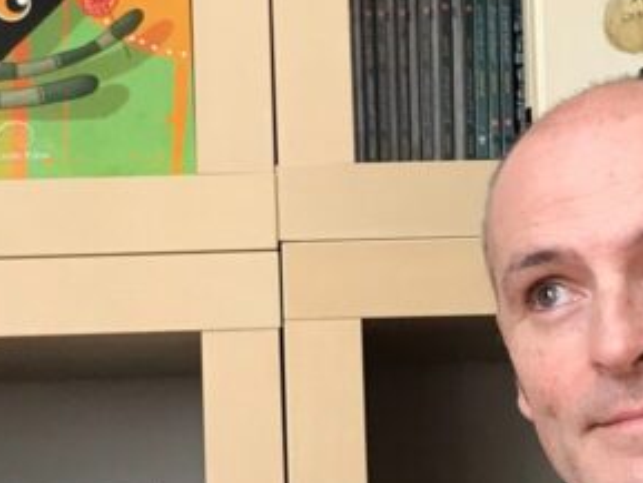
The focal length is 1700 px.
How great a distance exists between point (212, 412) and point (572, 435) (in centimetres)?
30

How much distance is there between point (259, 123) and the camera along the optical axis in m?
1.39

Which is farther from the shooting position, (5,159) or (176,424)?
(176,424)

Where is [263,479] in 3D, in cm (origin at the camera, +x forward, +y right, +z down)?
(134, -5, 19)

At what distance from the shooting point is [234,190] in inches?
54.2

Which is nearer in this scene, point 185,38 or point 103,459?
point 185,38

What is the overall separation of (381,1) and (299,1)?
15 cm

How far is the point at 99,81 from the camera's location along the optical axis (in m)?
1.42

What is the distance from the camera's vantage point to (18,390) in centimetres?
177

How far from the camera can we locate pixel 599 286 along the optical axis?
119 centimetres

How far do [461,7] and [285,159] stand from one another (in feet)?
0.80

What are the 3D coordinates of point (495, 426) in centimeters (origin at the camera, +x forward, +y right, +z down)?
(180, 18, 20)

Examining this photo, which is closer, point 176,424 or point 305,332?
point 305,332

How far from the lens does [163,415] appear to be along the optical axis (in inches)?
69.9

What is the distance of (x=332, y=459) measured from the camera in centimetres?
134

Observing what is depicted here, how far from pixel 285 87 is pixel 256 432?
28 cm

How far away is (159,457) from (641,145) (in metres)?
0.75

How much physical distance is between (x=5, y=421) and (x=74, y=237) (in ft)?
1.54

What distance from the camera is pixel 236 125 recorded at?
1.39 metres

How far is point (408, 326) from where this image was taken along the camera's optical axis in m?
1.44

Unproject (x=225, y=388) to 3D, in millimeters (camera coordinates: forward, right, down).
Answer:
(1350, -76, 117)
